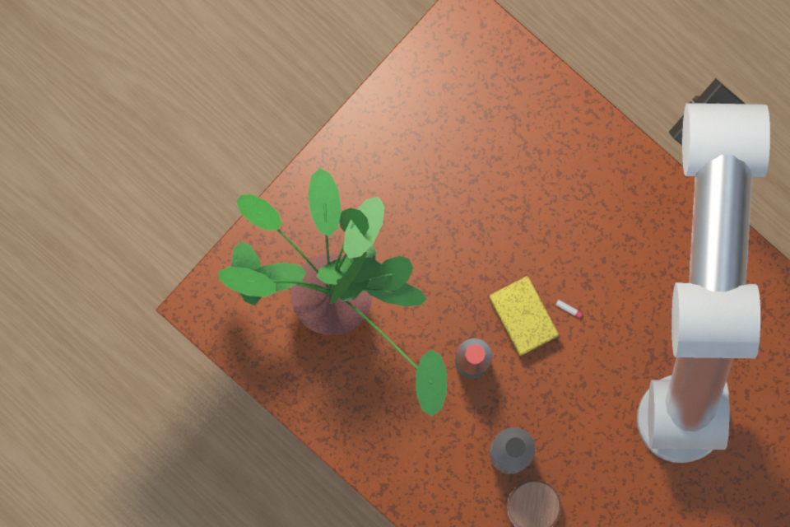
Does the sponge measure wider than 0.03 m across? Yep
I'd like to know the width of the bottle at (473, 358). I'd estimate 0.05 m.
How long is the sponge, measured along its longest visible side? It's 0.11 m long.
